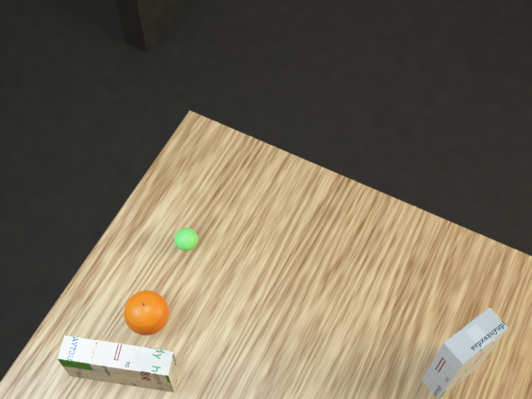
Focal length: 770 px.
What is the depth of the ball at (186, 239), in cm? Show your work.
True size ≈ 3.8 cm
Edges: (174, 239), (197, 239)
Size in the image = 197 − 174 = 23 px
Distance from the camera = focal length × true size / size in the image = 770 × 3.8 / 23 = 127.2 cm
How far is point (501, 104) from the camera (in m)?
2.570
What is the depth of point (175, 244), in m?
1.307
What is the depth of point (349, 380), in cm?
120.9
